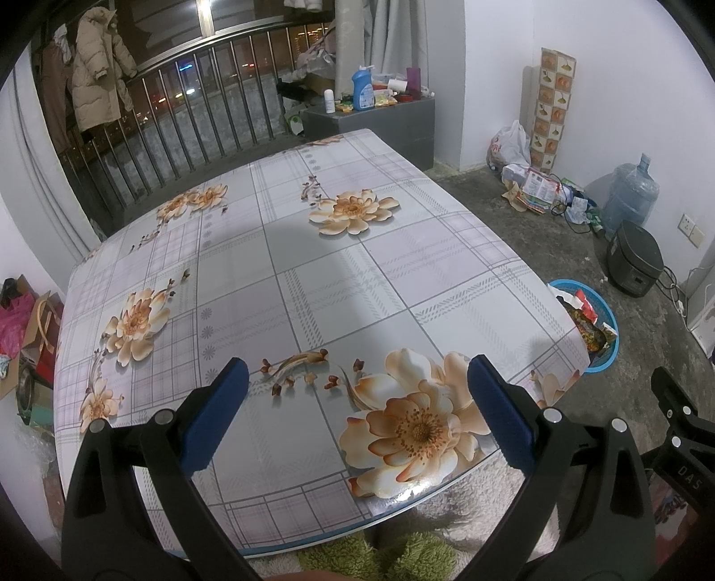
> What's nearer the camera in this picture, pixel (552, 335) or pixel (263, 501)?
Pixel (263, 501)
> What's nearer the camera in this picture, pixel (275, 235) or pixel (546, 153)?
Pixel (275, 235)
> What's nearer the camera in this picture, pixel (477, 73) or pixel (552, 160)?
Pixel (477, 73)
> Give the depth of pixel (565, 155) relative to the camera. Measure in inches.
45 inches
